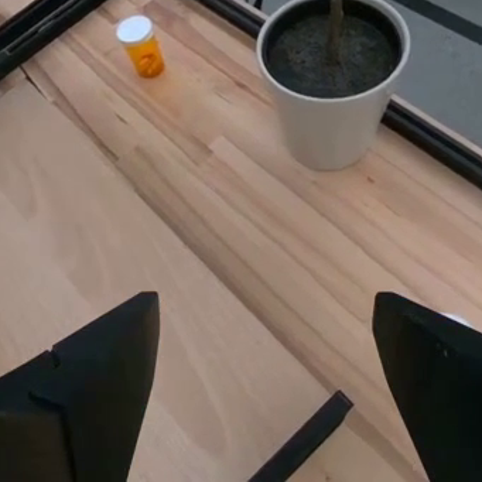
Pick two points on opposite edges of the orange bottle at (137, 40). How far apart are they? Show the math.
True size ≈ 7.6 cm
Edge pixels: (130, 17), (150, 77)
Size in the image = sqrt((150 - 130)^2 + (77 - 17)^2) = 63 px
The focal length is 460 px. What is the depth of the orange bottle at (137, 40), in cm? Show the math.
Depth = focal length * true size / size in the image = 460 * 7.6 / 63 = 55.5 cm
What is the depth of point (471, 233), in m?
0.451
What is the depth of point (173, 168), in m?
0.546
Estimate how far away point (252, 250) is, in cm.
48.4
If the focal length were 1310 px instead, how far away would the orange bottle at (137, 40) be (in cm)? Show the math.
Depth = focal length * true size / size in the image = 1310 * 7.6 / 63 = 158.0 cm
